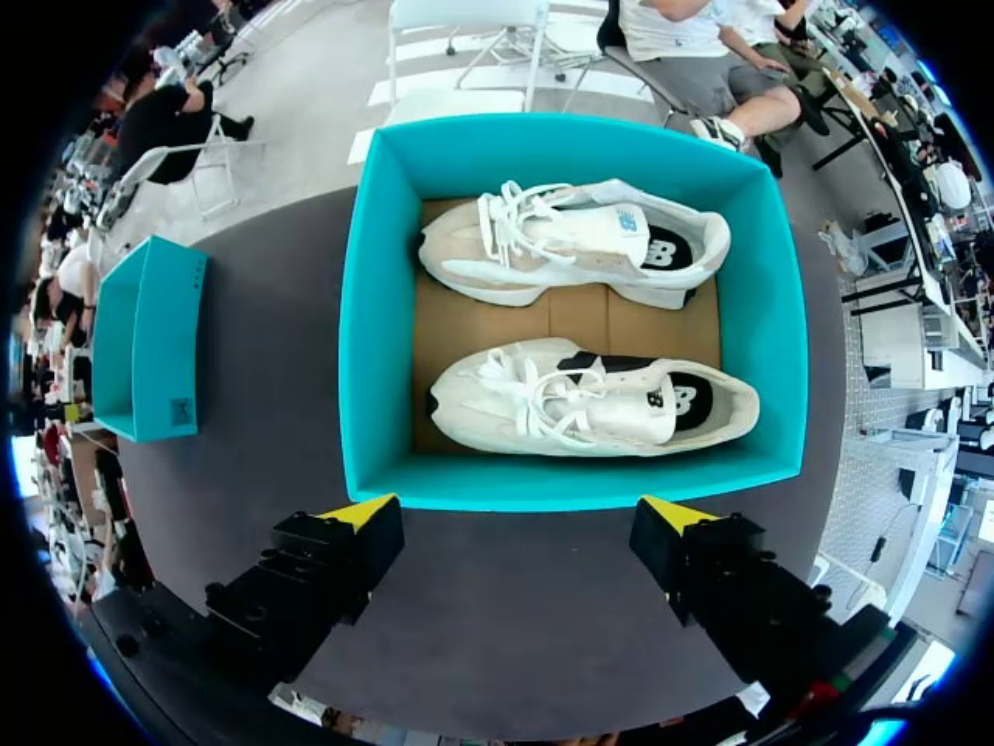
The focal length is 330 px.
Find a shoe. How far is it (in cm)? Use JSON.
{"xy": [544, 397], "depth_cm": 24.6}
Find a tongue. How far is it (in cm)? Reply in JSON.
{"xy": [615, 229], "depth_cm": 24.0}
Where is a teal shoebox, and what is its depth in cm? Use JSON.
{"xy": [460, 156], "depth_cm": 24.6}
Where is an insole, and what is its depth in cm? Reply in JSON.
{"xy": [671, 252], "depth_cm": 28.8}
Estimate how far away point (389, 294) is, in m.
0.262
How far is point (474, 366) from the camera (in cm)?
27.3
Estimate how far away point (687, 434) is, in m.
0.272
